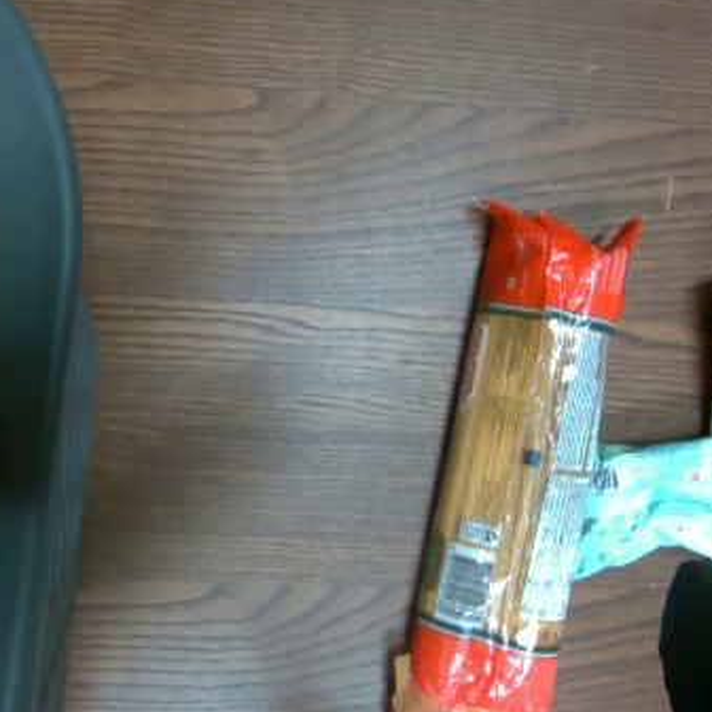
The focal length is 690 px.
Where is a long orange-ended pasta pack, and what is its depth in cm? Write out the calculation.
Position in the image: (477, 670)
Edge pixels: (449, 463), (588, 489)
Size in pixels = √((588 - 449)² + (489 - 463)²) = 141 px
Physical size ≈ 7.6 cm
Depth = focal length × physical size / size in pixels = 690 × 7.6 / 141 = 37.2 cm
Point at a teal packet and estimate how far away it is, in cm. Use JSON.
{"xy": [683, 494], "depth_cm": 38.8}
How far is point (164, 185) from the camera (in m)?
0.391
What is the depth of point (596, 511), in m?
0.387
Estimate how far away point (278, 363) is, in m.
0.398
